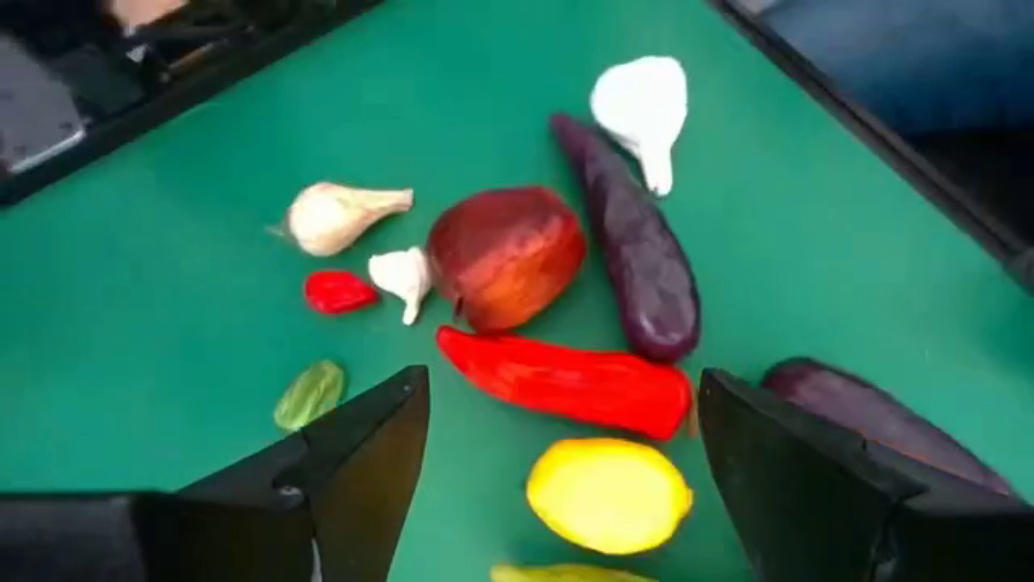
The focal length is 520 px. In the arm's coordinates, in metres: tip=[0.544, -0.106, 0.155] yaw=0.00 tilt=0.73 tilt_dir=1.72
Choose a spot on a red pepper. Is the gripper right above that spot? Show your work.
Red pepper: at (564, 375)
Where the gripper would land: (587, 446)
Error right in the image ≈ -0.009 m
Error up in the image ≈ 0.033 m
Image right, in the arm's axes = (cos(yaw), sin(yaw)) = (cos(0.00), sin(0.00)) = (1.000, 0.000)
Image up, in the arm's axes = (-sin(yaw), cos(yaw)) = (0.000, 1.000)
Move = error right × image right + error up × image up = -0.009 × (1.000, 0.000) + 0.033 × (0.000, 1.000) = (-0.009, 0.033) m
Target = tip + move = (0.544, -0.106) + (-0.009, 0.033) = (0.535, -0.073) m
Distance to move = √((-0.009)² + 0.033²) = 0.034 m
Lined up (within 0.02 m)? 0.034 ≥ 0.02, so no
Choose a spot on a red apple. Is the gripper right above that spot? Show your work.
Red apple: at (504, 270)
Where the gripper would land: (587, 446)
Error right in the image ≈ -0.033 m
Error up in the image ≈ 0.077 m
Image right, in the arm's axes = (cos(yaw), sin(yaw)) = (cos(0.00), sin(0.00)) = (1.000, 0.000)
Image up, in the arm's axes = (-sin(yaw), cos(yaw)) = (0.000, 1.000)
Move = error right × image right + error up × image up = -0.033 × (1.000, 0.000) + 0.077 × (0.000, 1.000) = (-0.033, 0.077) m
Target = tip + move = (0.544, -0.106) + (-0.033, 0.077) = (0.511, -0.029) m
Distance to move = √((-0.033)² + 0.077²) = 0.084 m
Lined up (within 0.02 m)? 0.084 ≥ 0.02, so no
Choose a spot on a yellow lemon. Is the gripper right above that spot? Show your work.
Yellow lemon: at (609, 495)
Where the gripper would land: (587, 446)
Error right in the image ≈ 0.008 m
Error up in the image ≈ -0.020 m
Image right, in the arm's axes = (cos(yaw), sin(yaw)) = (cos(0.00), sin(0.00)) = (1.000, 0.000)
Image up, in the arm's axes = (-sin(yaw), cos(yaw)) = (0.000, 1.000)
Move = error right × image right + error up × image up = 0.008 × (1.000, 0.000) + (-0.020) × (0.000, 1.000) = (0.008, -0.020) m
Target = tip + move = (0.544, -0.106) + (0.008, -0.020) = (0.552, -0.126) m
Distance to move = √(0.008² + (-0.020)²) = 0.022 m
Lined up (within 0.02 m)? 0.022 ≥ 0.02, so no
